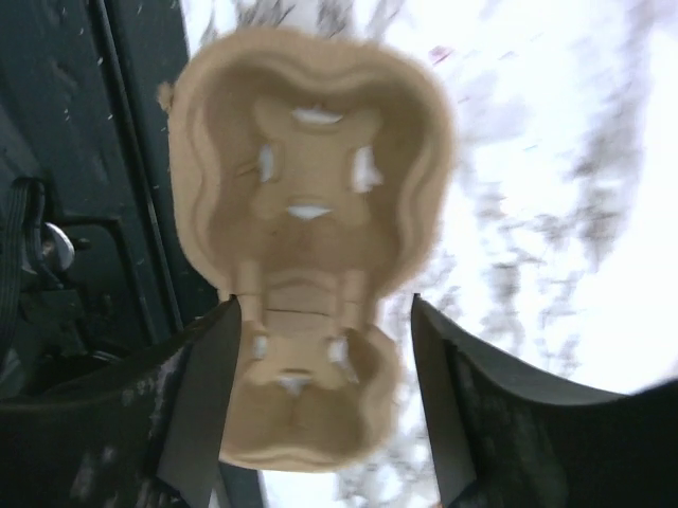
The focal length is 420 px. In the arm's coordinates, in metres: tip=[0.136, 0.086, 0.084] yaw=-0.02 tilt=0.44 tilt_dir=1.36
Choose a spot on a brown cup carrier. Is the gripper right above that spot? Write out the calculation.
Brown cup carrier: at (279, 227)
Going straight down, the gripper lands at: (319, 260)
Error right in the picture ≈ -0.019 m
Error up in the picture ≈ 0.009 m
Picture right, in the arm's axes = (cos(yaw), sin(yaw)) = (cos(-0.02), sin(-0.02)) = (1.000, -0.020)
Picture up, in the arm's axes = (-sin(yaw), cos(yaw)) = (0.020, 1.000)
Move = error right × picture right + error up × picture up = -0.019 × (1.000, -0.020) + 0.009 × (0.020, 1.000) = (-0.019, 0.009) m
New position = tip + move = (0.136, 0.086) + (-0.019, 0.009) = (0.117, 0.095) m
Distance to move = √((-0.019)² + 0.009²) = 0.021 m
Lined up (within 0.02 m)? 0.021 ≥ 0.02, so no
